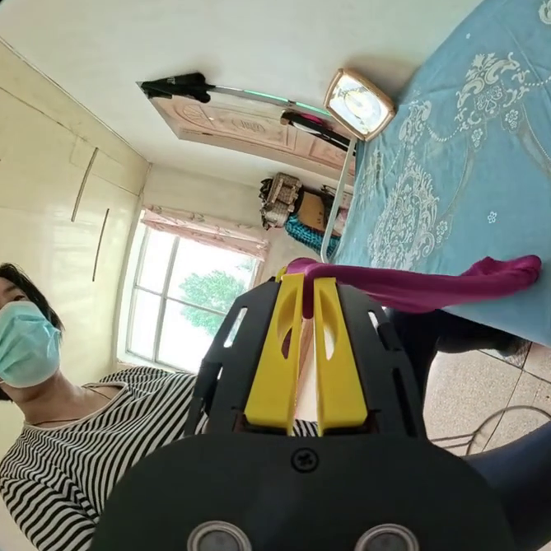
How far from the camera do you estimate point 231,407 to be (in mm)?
62

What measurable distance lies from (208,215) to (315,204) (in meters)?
2.086

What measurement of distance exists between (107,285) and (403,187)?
201.77 inches

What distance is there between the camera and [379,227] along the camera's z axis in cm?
106.4

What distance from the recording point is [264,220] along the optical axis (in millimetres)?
3753

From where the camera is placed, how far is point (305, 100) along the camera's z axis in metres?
1.580

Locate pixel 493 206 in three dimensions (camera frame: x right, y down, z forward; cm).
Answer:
(51.5, -17.4, 37.7)

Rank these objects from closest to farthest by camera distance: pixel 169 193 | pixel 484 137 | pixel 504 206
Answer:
pixel 504 206
pixel 484 137
pixel 169 193

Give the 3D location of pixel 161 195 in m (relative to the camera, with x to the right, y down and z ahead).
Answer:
(-2.357, -1.620, 4.325)

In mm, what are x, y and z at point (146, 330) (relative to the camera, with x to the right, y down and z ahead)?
(-2960, 1209, 4755)

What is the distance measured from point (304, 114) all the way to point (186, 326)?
14.526ft

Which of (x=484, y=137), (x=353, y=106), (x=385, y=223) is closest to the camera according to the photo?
(x=484, y=137)

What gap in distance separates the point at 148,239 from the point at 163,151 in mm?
1883

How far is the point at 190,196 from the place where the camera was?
14.132 feet

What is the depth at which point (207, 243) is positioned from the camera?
4.311m

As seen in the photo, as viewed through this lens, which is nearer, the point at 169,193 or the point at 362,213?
the point at 362,213

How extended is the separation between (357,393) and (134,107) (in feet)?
11.566

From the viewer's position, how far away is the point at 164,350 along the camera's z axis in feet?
15.681

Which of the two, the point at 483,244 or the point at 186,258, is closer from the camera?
the point at 483,244

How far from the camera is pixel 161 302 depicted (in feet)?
15.358

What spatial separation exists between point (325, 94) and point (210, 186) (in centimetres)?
331.5

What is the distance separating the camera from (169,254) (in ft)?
15.096

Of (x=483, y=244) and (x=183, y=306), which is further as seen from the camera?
(x=183, y=306)
